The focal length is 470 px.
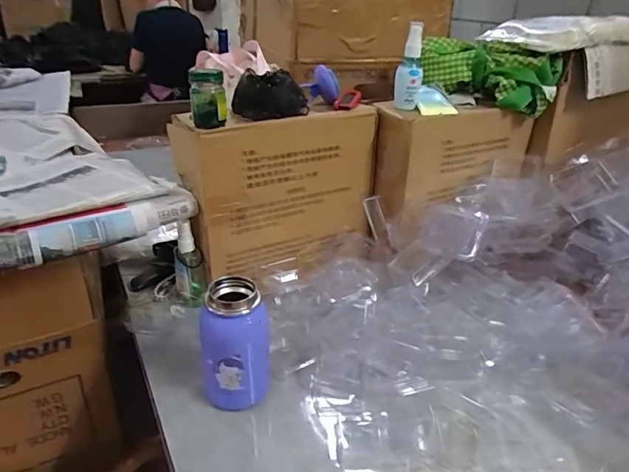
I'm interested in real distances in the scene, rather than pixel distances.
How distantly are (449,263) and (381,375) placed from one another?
23.2 cm

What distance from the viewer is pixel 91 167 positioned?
2.440 feet

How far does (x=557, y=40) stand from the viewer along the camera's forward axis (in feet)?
2.313

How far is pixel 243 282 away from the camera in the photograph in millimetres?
524

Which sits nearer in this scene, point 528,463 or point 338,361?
point 528,463

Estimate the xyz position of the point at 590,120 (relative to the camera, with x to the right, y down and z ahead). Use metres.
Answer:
(0.478, -0.200, 0.810)

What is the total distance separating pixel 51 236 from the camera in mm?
548

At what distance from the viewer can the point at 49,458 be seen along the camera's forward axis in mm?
760

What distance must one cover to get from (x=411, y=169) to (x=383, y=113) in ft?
0.311

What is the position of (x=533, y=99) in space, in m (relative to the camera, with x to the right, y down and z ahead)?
(0.346, -0.217, 0.741)

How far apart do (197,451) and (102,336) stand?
0.308 meters

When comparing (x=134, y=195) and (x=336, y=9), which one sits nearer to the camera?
(x=134, y=195)

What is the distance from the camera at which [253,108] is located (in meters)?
0.643

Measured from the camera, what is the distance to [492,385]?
1.903ft

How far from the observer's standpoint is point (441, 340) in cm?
62.1

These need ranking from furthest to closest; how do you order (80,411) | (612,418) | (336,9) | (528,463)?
1. (336,9)
2. (80,411)
3. (612,418)
4. (528,463)

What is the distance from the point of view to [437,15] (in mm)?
908

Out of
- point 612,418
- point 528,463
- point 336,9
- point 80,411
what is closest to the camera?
point 528,463

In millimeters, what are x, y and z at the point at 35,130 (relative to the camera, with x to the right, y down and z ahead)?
(-633, -240, 1062)

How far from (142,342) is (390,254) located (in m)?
0.389

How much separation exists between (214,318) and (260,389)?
0.117m

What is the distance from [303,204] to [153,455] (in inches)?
19.14

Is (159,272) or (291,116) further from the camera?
(159,272)
